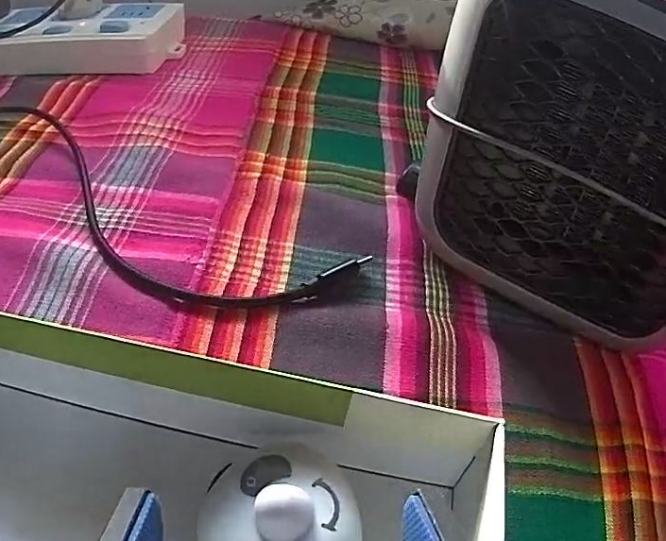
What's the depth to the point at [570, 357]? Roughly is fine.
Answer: Approx. 8 inches.
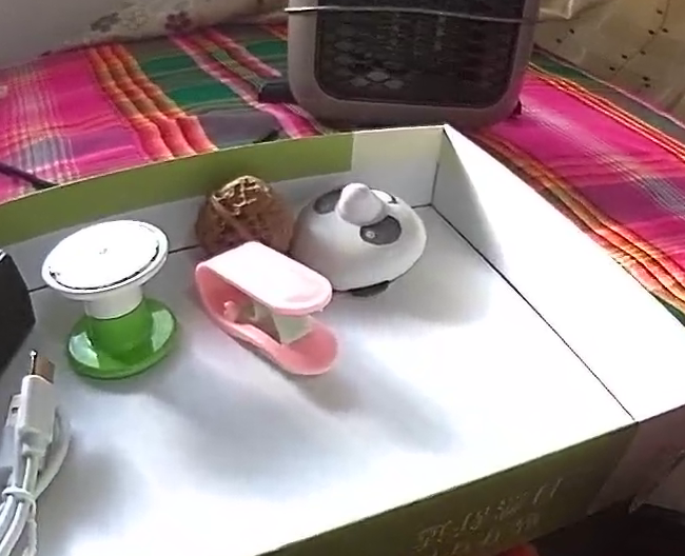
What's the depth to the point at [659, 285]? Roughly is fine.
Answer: Approx. 9 inches.
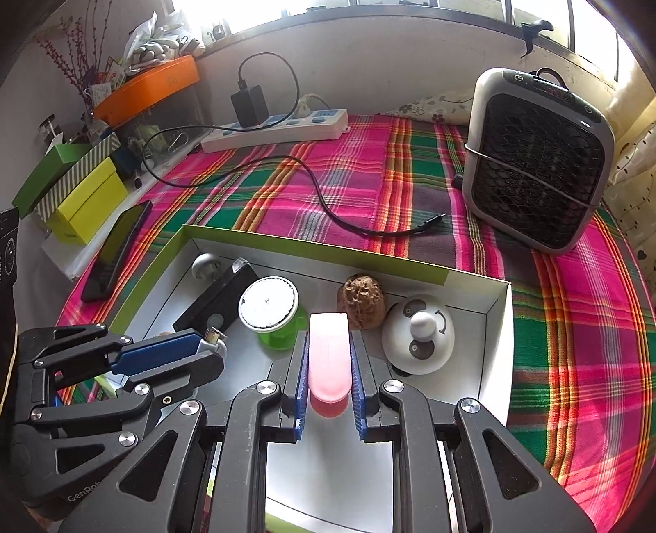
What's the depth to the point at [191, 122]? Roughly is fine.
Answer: Approx. 18 inches.
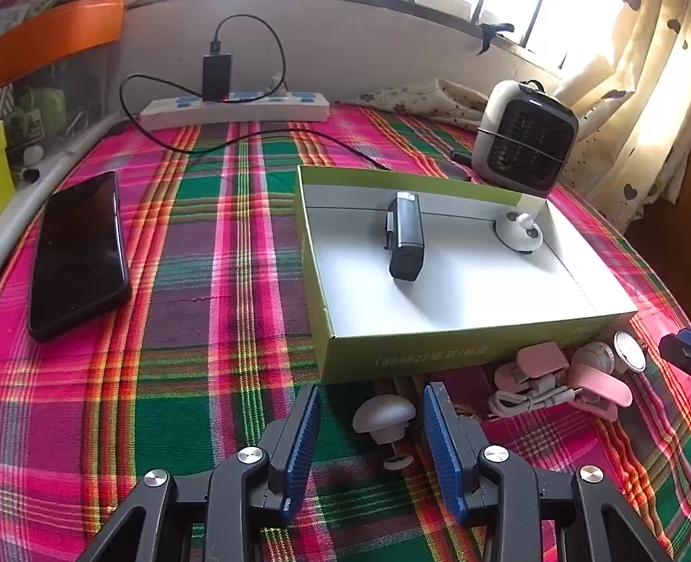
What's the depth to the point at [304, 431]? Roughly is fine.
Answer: Approx. 4 inches.
